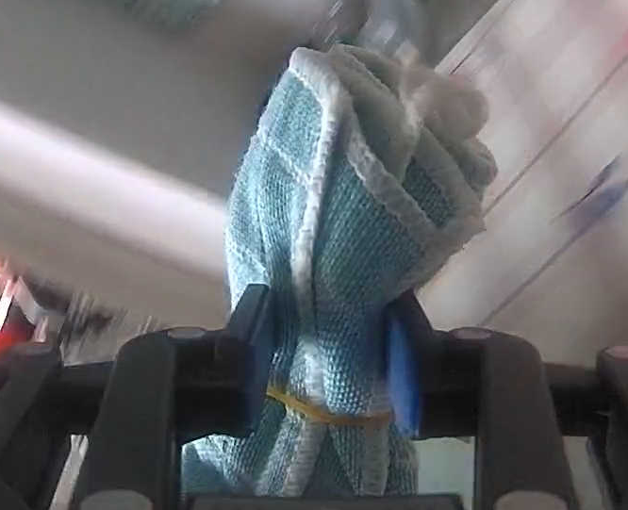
Q1. which is deeper the point at column 202, row 298 or the point at column 603, row 57
A1. the point at column 202, row 298

Q2. In three-dimensional space, how far apart are the point at column 64, row 281 and the point at column 603, row 57? In centimeters, please. Roughly is fine. Spell it out.
A2. one hundred fifty-six centimetres

Q3. how far away is the point at column 92, row 124 from the camera in this shot
In centimeters, please. Roughly is fine. Spell it out.
A3. one hundred sixty-two centimetres

Q4. Okay, the point at column 217, row 298 versus the point at column 172, row 505: which one's closer to the camera?
A4. the point at column 172, row 505

Q5. As seen in the photo, which lies farther from the camera: the point at column 64, row 281 or the point at column 480, row 58?
A5. the point at column 64, row 281

Q6. Determine the distance from the point at column 92, row 124 to the point at column 480, row 58. In centimeters, please. Roughly is fine. Spell it out.
A6. one hundred thirty-one centimetres

